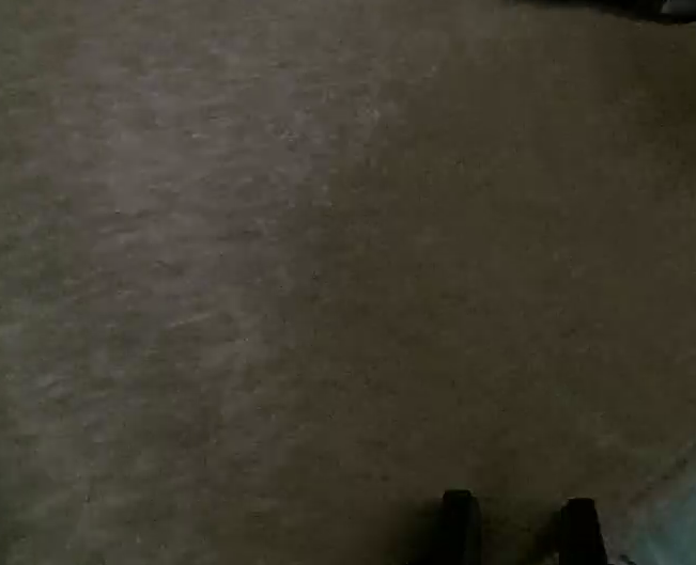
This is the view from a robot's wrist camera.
Q: What's the camera depth reading for the spot at (90,350)?
A: 0.120 m.
Q: State how much farther from the camera the spot at (474,197) is than the spot at (459,465).
A: 0.037 m.
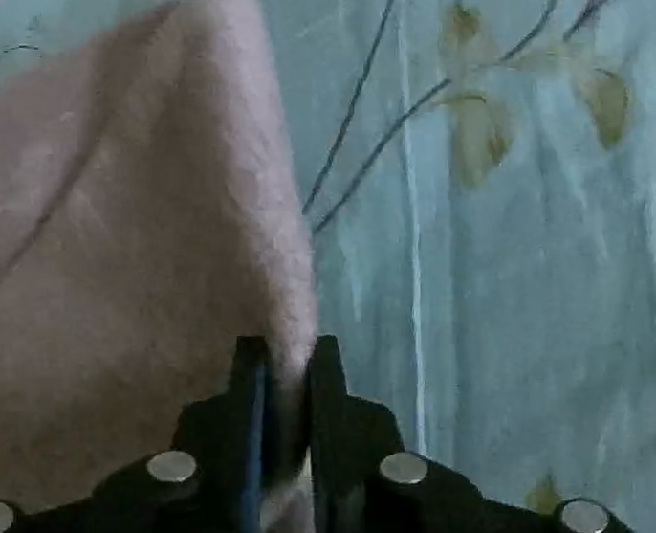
Q: What's the camera depth reading for the spot at (263,291)?
A: 0.130 m.
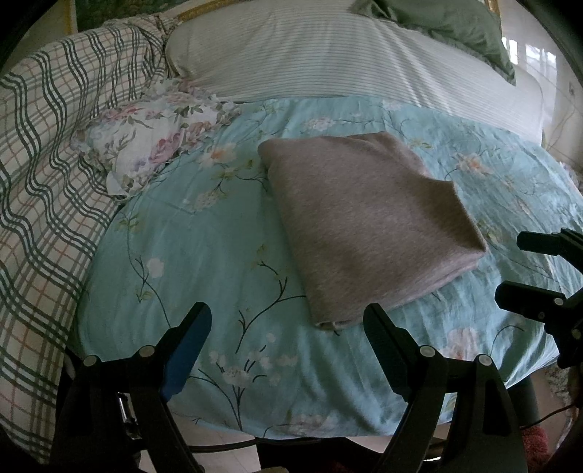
Q: What's the camera depth reading for the spot at (339,306)?
A: 0.180 m.
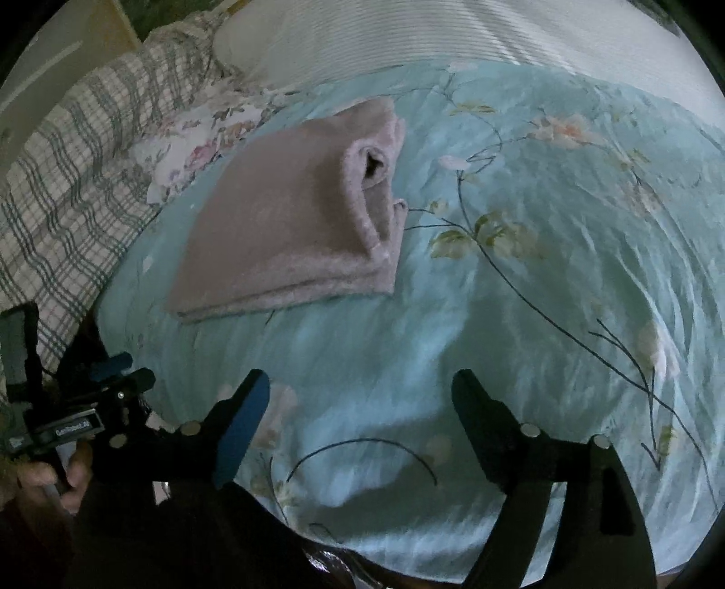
Q: What's the camera depth reading for the spot at (464,263)?
A: 0.174 m.
